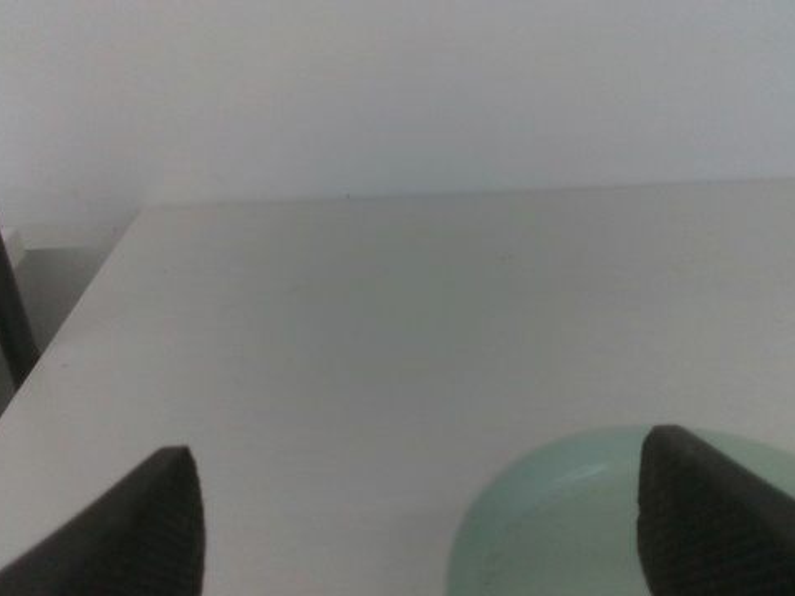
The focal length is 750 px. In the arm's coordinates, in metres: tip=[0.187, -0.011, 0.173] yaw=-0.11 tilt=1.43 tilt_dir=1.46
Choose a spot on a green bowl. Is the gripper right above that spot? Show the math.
Green bowl: pixel (600, 530)
Spot straight below the gripper: below the image
Error right in the image: about 0.080 m
Error up in the image: about 0.136 m
Image right, in the arm's axes = (cos(yaw), sin(yaw)) = (cos(-0.11), sin(-0.11)) = (0.994, -0.110)
Image up, in the arm's axes = (-sin(yaw), cos(yaw)) = (0.110, 0.994)
Move = error right * image right + error up * image up = 0.080 * (0.994, -0.110) + 0.136 * (0.110, 0.994) = (0.094, 0.126) m
Target = tip + move = (0.187, -0.011) + (0.094, 0.126) = (0.281, 0.115) m
Length of the move = sqrt(0.094^2 + 0.126^2) = 0.157 m
Lined up (within 0.02 m)? 0.157 >= 0.02, so no
